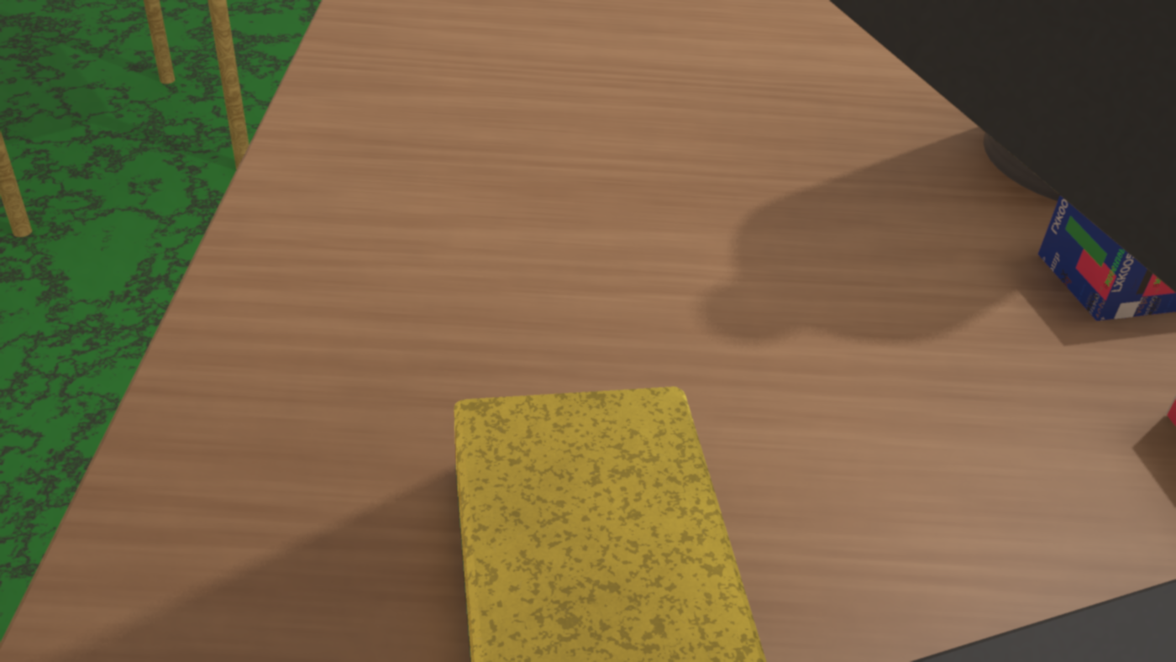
> How far from the camera would you say the spot at column 652, row 592 is?
290 mm
> Which is the far one, the spot at column 769, row 561 or the spot at column 1168, row 186?
The spot at column 769, row 561
> What distance separates the spot at column 579, row 535 from the camera?
303 mm
> What's the depth of the spot at column 663, row 589 in this frame?
291 mm
> Report the depth value at the spot at column 932, row 626.
325 mm
